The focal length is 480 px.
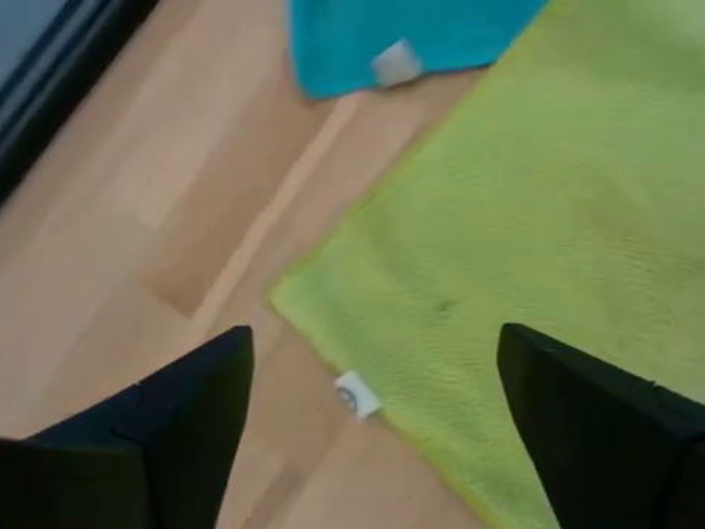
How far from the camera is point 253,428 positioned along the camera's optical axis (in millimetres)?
209

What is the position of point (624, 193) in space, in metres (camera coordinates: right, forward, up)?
(0.123, 0.221, 0.032)

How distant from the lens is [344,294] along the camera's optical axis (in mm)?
222

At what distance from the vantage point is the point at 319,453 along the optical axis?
20.3 cm

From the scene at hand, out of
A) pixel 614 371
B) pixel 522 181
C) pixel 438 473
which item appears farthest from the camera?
pixel 522 181

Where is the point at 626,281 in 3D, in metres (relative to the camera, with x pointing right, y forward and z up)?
(0.117, 0.209, -0.007)

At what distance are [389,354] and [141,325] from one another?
0.123m

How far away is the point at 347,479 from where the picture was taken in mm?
198

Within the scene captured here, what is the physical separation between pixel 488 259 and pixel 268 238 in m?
0.105

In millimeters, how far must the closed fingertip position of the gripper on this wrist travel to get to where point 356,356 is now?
105

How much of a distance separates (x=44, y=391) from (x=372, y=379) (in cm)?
16.3

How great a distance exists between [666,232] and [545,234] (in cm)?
5.0

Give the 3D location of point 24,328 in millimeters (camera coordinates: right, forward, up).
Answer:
(-172, 237, -33)

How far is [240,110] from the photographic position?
0.849 feet

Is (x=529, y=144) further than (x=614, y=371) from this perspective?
Yes

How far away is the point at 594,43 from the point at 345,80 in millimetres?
125

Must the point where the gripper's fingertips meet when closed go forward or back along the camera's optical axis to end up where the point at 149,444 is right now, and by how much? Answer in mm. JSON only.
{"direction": "back", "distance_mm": 48}

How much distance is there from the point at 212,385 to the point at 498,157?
0.631 ft

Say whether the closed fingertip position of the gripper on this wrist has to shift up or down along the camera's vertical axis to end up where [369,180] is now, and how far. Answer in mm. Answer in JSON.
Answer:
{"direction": "up", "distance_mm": 62}

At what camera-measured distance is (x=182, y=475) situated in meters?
0.071

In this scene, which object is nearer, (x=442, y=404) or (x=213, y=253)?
(x=442, y=404)

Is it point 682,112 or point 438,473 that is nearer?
point 438,473

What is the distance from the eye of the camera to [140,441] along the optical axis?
0.058m

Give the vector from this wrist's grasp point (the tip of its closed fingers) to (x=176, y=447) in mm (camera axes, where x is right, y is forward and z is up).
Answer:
(-31, -39, -8)

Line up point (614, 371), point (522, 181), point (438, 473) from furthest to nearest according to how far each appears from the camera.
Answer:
1. point (522, 181)
2. point (438, 473)
3. point (614, 371)

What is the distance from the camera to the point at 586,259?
214 mm

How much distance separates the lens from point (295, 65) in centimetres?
25.8
